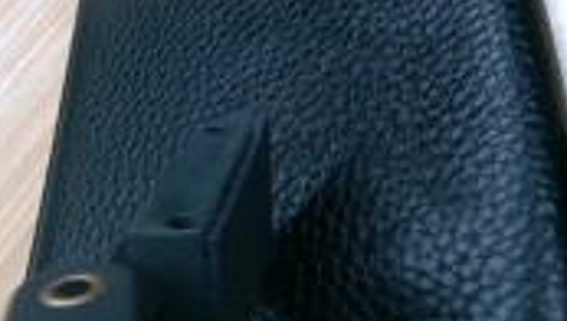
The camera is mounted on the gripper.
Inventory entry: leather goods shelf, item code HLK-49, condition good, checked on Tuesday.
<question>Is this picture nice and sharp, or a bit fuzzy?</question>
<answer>It's fairly soft and low in resolution, with the dark areas lacking fine detail.</answer>
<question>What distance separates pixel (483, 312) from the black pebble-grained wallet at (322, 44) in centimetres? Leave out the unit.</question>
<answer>5.1</answer>
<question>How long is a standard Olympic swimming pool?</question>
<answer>A standard Olympic swimming pool is 50 metres long.</answer>
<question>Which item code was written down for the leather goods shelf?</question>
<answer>HLK-49</answer>
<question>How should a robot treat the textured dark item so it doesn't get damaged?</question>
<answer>Grip it gently and avoid dragging hard edges across it, so the grained surface doesn't get scratched or dented.</answer>
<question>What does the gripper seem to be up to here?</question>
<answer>It seems to be reaching toward or handling a dark, leather-like item on a wooden-looking surface.</answer>
